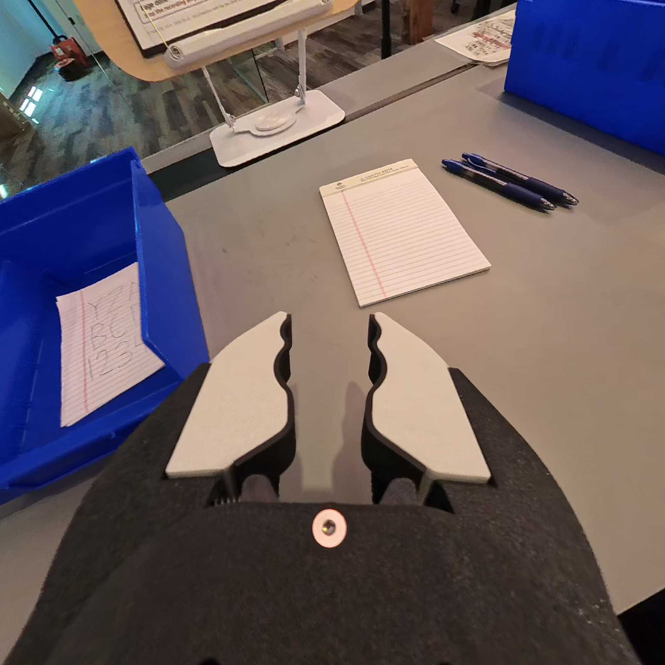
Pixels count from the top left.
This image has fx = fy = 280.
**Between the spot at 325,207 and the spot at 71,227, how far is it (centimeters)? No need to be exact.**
Around 30 cm.

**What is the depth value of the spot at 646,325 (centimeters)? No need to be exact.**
Approximately 21 cm.

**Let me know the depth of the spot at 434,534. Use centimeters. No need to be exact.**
It's roughly 5 cm from the lens.

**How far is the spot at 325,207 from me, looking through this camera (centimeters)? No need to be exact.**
It's about 35 cm away.

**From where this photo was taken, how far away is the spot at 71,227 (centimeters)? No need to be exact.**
Roughly 33 cm.

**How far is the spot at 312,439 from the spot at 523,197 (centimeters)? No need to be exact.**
Just about 32 cm.

